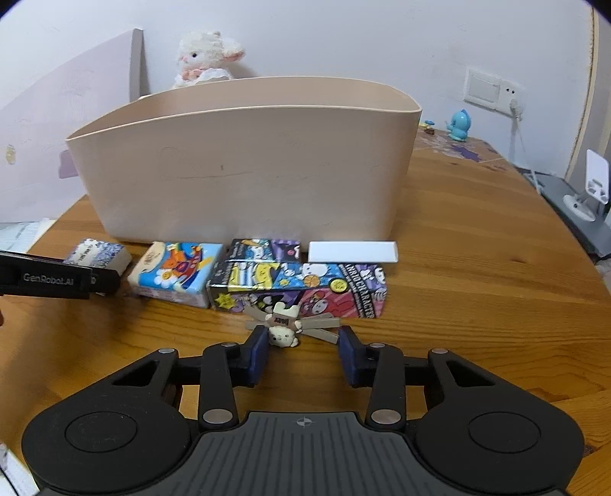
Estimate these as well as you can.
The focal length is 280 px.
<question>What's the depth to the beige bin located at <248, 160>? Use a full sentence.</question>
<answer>Seen from the camera, the beige bin located at <248, 160> lies at a depth of 15.9 cm.</answer>
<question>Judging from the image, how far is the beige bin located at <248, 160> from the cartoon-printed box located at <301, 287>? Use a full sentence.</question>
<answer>A string stretched from the beige bin located at <248, 160> to the cartoon-printed box located at <301, 287> would measure 8.2 cm.</answer>
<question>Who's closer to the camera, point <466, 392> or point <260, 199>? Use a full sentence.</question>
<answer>Looking at point <466, 392> and point <260, 199>, what sits nearer the lens is point <466, 392>.</answer>
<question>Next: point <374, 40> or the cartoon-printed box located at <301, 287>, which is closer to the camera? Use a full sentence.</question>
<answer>For point <374, 40> versus the cartoon-printed box located at <301, 287>, closer to the camera is the cartoon-printed box located at <301, 287>.</answer>
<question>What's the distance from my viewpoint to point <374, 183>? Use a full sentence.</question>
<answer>The estimated depth of point <374, 183> from the camera is 16.8 cm.</answer>
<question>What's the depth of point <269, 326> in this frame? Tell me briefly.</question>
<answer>Measured from the camera, point <269, 326> is 16.6 cm away.</answer>
